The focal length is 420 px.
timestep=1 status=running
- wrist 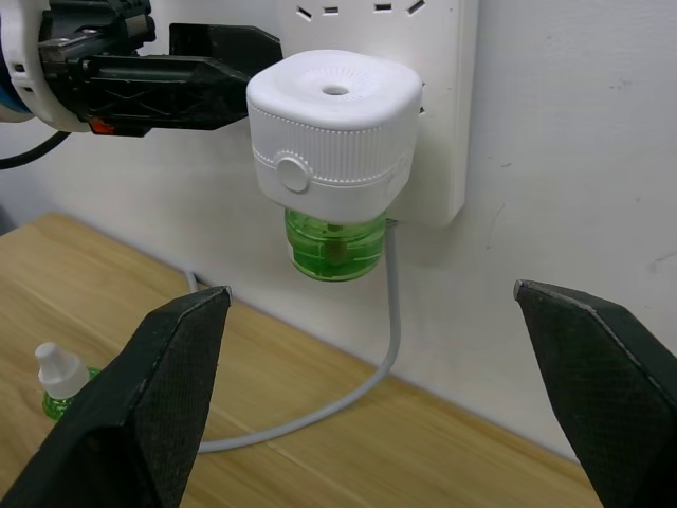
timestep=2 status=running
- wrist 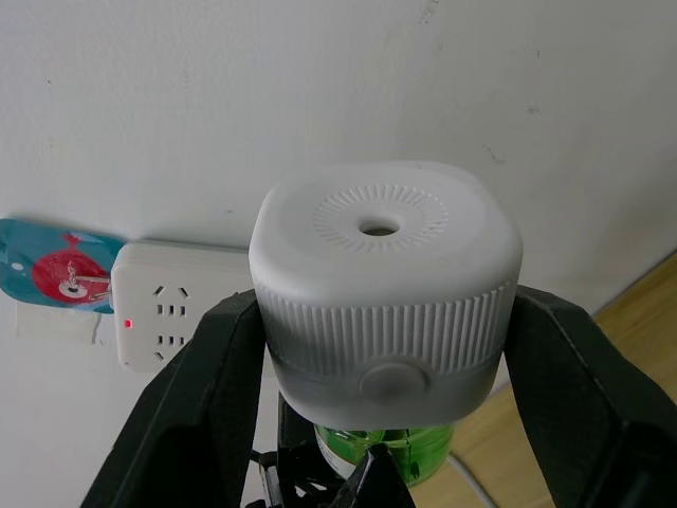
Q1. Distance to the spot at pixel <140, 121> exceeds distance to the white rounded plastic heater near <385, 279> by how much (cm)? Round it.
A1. 11

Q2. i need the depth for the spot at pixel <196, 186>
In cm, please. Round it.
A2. 21

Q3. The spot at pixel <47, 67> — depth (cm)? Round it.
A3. 17

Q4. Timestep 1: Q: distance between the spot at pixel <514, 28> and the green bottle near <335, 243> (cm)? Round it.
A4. 11

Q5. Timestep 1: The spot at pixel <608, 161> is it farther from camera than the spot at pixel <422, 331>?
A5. no

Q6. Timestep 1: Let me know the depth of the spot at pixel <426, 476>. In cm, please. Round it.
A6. 27

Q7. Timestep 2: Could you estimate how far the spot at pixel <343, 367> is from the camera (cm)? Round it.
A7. 8

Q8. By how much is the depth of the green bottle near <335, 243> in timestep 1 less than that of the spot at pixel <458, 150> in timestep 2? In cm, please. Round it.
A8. 5

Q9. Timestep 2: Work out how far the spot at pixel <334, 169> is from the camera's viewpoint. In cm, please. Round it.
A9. 11

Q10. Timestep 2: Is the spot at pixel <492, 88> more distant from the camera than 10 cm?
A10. yes

